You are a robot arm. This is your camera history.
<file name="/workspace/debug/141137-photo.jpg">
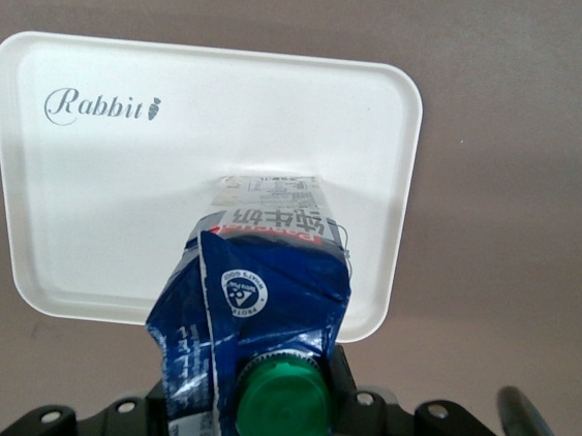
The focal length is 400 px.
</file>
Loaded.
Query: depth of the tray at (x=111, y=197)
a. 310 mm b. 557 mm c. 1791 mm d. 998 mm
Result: a
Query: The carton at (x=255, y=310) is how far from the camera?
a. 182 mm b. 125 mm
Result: b
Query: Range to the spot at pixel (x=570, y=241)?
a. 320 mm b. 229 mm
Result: a
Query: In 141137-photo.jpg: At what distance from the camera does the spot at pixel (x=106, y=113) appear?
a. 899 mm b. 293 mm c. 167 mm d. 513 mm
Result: b
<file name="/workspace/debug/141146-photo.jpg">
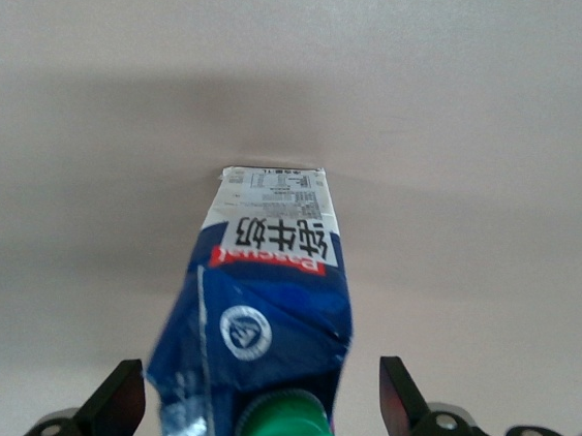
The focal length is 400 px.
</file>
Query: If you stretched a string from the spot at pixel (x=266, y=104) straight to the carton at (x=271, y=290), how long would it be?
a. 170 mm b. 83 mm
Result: a
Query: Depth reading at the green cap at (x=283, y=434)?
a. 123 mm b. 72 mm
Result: a
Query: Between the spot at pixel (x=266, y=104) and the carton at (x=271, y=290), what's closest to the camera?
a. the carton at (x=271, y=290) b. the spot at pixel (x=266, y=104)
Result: a
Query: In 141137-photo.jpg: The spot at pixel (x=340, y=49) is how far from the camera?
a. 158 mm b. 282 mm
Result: b
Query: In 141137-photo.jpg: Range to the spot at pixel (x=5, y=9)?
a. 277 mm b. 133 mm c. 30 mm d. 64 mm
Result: a
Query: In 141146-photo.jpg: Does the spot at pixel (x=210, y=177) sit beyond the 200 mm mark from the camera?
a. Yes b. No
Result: a
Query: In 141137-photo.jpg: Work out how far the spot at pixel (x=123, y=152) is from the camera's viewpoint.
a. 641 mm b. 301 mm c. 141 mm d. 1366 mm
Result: b
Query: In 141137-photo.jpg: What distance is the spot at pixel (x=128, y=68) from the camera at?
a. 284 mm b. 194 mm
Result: a
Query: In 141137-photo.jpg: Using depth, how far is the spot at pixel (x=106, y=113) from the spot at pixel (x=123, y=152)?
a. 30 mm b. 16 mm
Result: a
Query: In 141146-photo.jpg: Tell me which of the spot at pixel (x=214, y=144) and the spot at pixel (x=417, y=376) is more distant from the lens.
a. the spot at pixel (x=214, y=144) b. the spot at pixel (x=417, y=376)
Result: b
